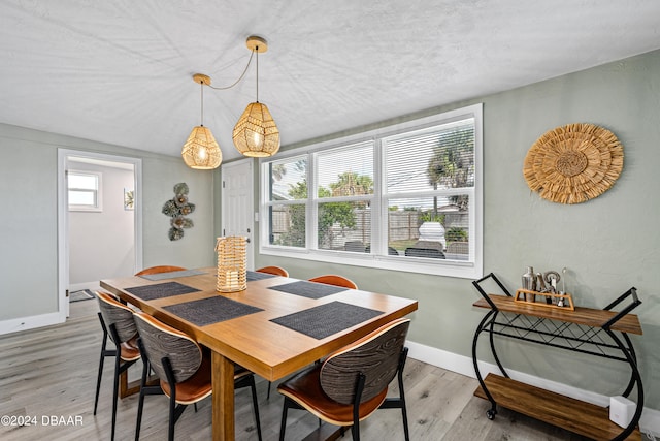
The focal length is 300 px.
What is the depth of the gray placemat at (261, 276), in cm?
260.5
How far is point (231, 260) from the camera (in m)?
2.010
